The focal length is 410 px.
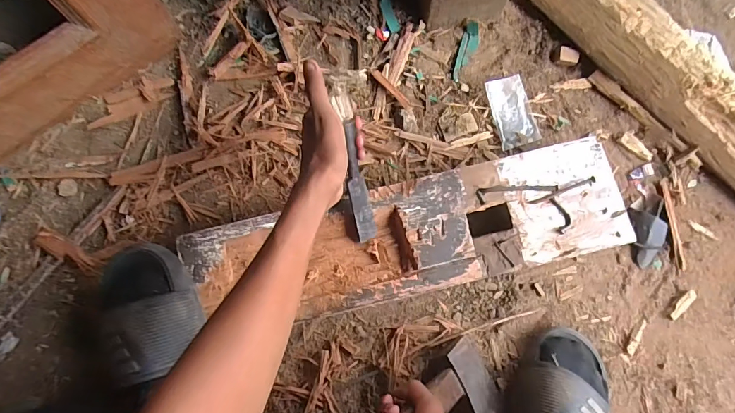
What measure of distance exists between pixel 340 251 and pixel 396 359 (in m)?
0.15

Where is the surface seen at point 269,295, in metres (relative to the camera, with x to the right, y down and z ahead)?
(-0.072, 0.065, 0.301)

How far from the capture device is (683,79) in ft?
1.77

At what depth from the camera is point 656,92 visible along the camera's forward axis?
0.56 m

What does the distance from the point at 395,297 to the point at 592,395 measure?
0.827ft

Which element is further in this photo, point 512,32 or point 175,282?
point 512,32

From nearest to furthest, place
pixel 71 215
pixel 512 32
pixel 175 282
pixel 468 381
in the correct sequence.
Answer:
pixel 175 282
pixel 468 381
pixel 71 215
pixel 512 32

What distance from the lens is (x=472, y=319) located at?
53.7 cm

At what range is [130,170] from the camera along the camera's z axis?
55.0 cm

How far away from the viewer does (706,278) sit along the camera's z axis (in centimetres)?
54.9

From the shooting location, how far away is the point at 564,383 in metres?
0.47

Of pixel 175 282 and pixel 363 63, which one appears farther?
pixel 363 63

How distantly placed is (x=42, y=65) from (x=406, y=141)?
1.514ft

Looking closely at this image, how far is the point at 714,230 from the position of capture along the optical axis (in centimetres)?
55.8

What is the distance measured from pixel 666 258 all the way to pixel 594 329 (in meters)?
0.14

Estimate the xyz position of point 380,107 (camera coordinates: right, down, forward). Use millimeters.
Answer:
(19, -142, 588)

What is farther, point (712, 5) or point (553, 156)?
point (712, 5)

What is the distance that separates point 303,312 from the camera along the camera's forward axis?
0.48 meters

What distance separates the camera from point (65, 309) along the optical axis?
529 millimetres

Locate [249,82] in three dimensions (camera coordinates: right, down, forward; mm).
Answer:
(-171, -179, 593)

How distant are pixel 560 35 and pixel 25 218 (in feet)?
2.56

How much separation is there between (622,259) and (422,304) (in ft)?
0.91

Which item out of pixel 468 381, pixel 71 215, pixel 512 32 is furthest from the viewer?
pixel 512 32
